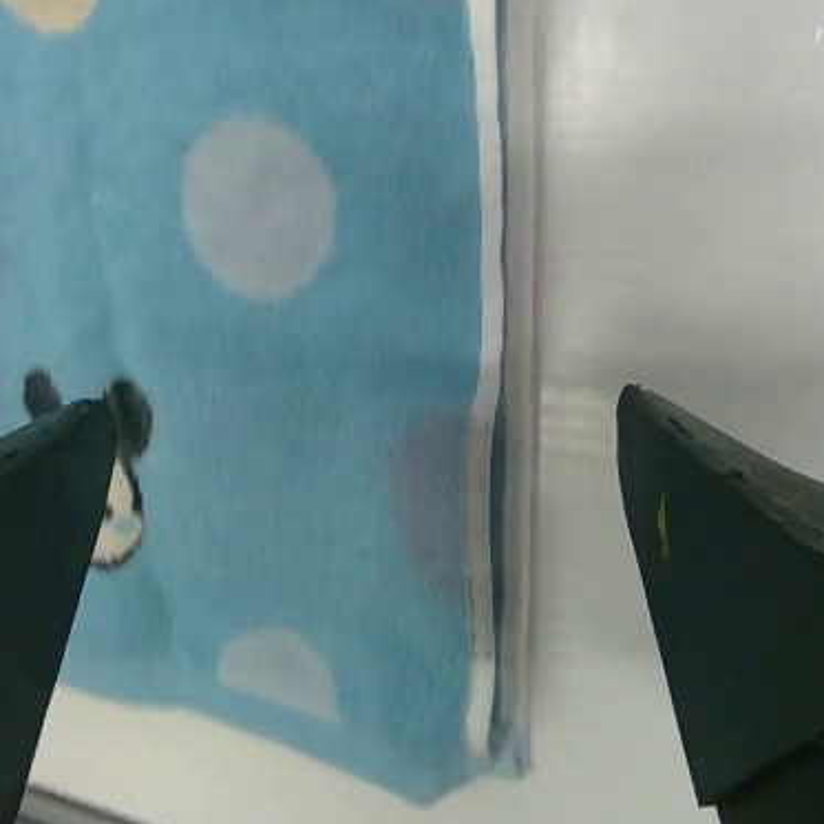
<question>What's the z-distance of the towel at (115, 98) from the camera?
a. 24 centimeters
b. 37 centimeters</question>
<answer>a.</answer>
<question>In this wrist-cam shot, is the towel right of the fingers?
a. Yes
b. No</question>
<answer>b.</answer>
